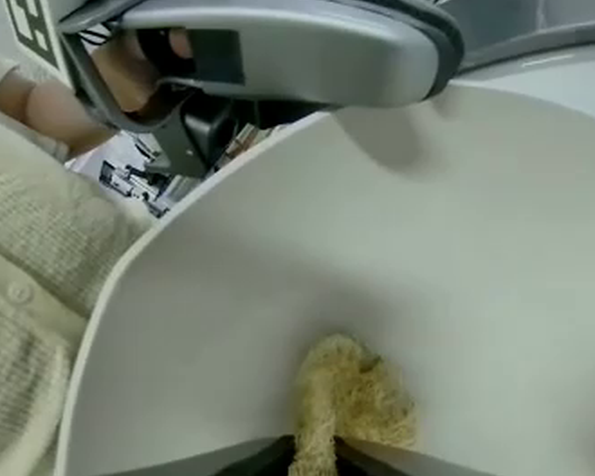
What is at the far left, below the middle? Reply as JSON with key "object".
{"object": "cream textured garment with a button"}
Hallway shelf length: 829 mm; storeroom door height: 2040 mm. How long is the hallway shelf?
The hallway shelf is 829 mm long.
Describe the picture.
A yellowish, fibrous scrubber is held at a gripper's tips inside a large white basin, with a grey device above and someone in a cream textured garment at the left.
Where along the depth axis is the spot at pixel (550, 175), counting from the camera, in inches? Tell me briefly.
4in.
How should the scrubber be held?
Firmly, squeezing its soft body
